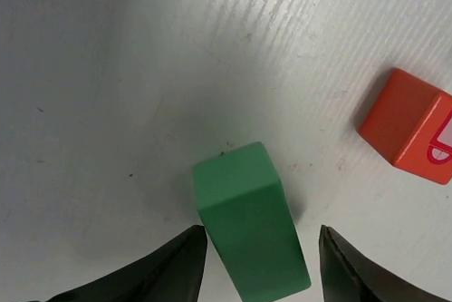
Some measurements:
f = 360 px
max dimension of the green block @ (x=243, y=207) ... 6cm
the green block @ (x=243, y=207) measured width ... 3cm
